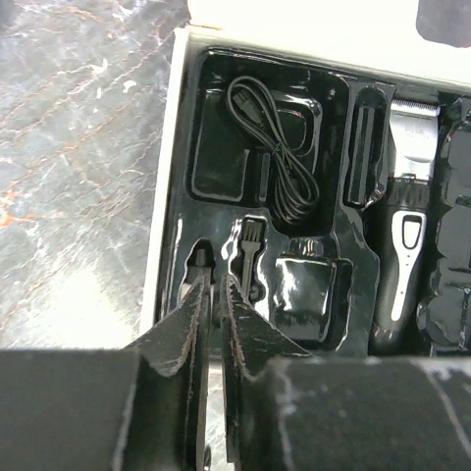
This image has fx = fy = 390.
Q1. Along the line the hand is pointing, how far ahead of the fingertips does the box lid at x=376, y=36 lie? Use a full sentence.
A1. Projected onto the approach axis, the distance from the fingertips to the box lid at x=376, y=36 comes to 17.2 centimetres.

